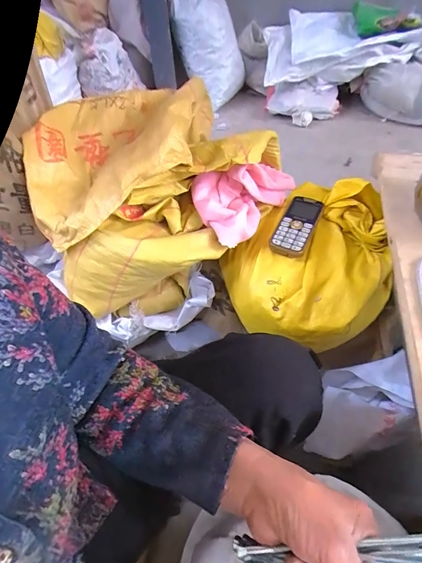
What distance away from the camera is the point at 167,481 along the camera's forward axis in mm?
294

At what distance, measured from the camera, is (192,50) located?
1.48 meters

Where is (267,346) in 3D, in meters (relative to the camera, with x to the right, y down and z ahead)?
(0.067, 0.078, 0.372)

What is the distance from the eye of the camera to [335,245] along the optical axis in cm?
52.4

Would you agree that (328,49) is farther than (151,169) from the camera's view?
Yes

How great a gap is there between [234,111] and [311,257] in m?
1.70

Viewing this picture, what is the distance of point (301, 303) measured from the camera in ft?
1.56

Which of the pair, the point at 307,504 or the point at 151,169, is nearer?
the point at 307,504

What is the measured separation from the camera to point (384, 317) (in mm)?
513

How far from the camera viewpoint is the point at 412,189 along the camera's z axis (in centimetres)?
52.0

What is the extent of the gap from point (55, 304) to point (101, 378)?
0.09 metres

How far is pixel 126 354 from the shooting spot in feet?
1.13

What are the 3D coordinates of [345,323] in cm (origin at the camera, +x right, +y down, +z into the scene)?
(20.1, 6.2, 46.5)

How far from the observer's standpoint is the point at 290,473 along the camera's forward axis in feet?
0.79

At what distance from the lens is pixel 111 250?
0.49m

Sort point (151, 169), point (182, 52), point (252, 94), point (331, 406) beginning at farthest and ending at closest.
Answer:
point (252, 94) → point (182, 52) → point (331, 406) → point (151, 169)

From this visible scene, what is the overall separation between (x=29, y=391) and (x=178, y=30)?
67.66 inches

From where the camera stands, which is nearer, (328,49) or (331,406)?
(331,406)

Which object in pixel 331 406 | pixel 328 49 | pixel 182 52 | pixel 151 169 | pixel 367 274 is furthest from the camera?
pixel 328 49

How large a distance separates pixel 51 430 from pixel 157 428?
90 mm

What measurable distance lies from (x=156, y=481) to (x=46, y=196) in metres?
0.44

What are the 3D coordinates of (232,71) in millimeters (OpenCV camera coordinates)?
(110, -1099, 1637)

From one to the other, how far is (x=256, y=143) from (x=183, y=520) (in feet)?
2.35
